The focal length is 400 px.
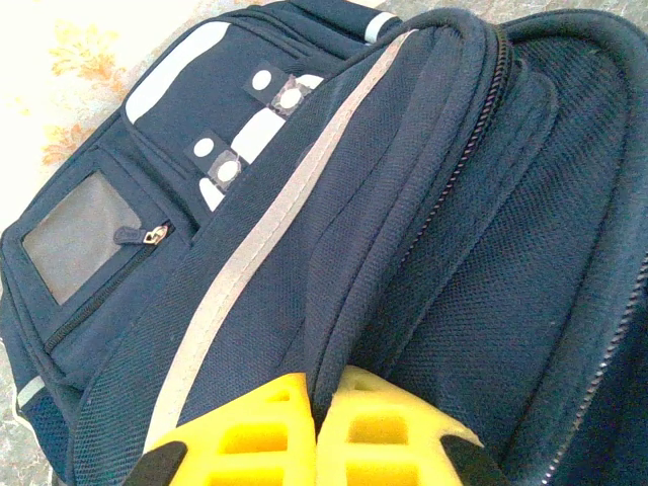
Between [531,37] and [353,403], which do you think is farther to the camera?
[531,37]

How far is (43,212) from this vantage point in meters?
0.299

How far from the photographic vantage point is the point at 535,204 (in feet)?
0.290

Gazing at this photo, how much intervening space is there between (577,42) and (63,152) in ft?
1.364

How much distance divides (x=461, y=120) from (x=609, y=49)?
0.152ft

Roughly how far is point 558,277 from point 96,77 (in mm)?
380

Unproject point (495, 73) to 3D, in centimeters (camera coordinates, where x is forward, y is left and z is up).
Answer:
(8.5, -3.8, 3.7)

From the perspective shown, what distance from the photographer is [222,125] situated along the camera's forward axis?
276mm

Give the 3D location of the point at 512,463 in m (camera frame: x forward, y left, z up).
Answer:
(0.075, -0.037, -0.041)

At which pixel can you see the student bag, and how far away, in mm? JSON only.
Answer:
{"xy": [172, 152], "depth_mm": 277}

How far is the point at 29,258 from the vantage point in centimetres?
28.4

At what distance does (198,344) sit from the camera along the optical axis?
0.112 meters

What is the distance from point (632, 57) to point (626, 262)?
0.164 feet

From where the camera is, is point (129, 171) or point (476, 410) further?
point (129, 171)

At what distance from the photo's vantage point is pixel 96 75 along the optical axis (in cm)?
33.6

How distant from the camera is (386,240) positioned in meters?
0.078

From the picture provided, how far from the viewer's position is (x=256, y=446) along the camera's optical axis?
69 millimetres

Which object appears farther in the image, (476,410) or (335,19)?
(335,19)
